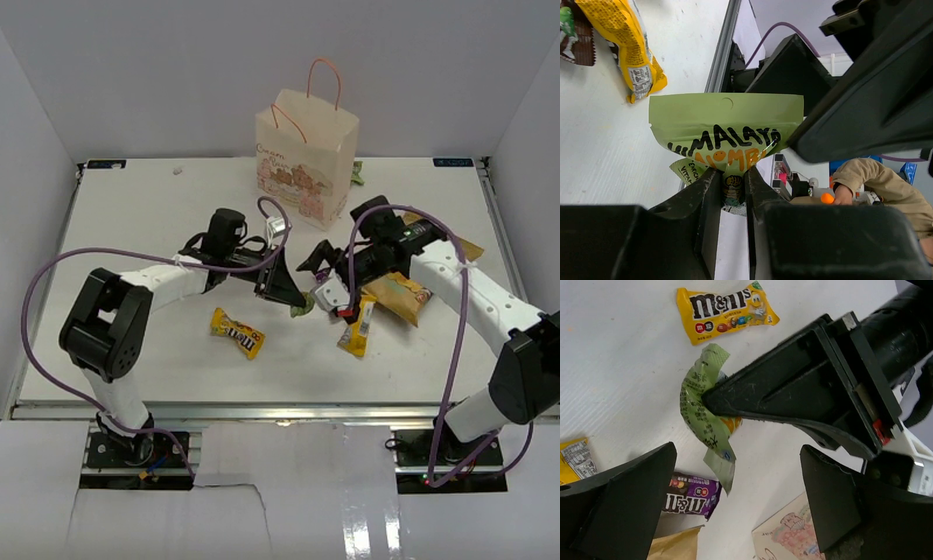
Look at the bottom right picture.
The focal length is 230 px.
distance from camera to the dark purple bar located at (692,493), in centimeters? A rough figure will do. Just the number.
30
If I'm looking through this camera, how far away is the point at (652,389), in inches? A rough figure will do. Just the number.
11
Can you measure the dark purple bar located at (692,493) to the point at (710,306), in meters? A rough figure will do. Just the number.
0.24
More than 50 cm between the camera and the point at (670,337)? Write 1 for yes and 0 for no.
0
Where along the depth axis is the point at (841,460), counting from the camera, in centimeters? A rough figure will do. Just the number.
55
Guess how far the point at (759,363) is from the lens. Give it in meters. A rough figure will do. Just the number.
0.14
